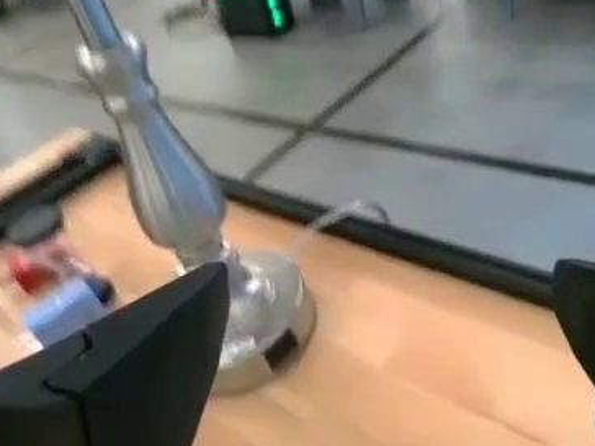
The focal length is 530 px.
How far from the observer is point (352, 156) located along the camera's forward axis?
223.8cm

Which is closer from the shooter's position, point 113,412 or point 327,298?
point 113,412

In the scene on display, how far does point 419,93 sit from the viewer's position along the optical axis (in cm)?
249.4

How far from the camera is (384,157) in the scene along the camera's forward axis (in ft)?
7.087

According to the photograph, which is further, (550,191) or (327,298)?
(550,191)

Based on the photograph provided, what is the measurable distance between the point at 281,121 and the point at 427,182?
0.936 metres

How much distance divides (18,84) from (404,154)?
2878 millimetres

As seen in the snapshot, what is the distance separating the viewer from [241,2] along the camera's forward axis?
11.467ft

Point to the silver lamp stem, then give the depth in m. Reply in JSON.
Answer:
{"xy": [146, 149], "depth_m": 0.336}

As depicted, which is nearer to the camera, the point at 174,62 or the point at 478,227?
the point at 478,227

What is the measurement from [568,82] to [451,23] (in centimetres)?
103.4

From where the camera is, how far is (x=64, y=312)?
0.468 m

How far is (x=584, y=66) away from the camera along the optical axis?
2288 millimetres

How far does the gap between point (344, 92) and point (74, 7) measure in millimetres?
2497

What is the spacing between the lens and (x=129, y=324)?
0.081m

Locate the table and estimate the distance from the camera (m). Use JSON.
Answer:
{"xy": [463, 353], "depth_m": 0.377}

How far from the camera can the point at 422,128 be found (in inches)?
88.34

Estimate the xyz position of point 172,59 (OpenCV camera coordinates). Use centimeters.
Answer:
(-87.1, -115.4, 378.2)

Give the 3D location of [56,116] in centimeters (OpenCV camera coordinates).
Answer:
(-136.0, -60.8, 312.3)
